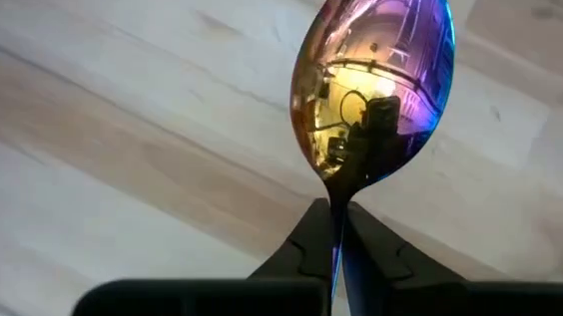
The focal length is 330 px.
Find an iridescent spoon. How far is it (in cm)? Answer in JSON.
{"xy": [377, 82], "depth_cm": 8.8}
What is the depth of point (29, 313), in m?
0.153
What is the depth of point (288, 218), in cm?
14.8
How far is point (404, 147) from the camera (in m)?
0.092
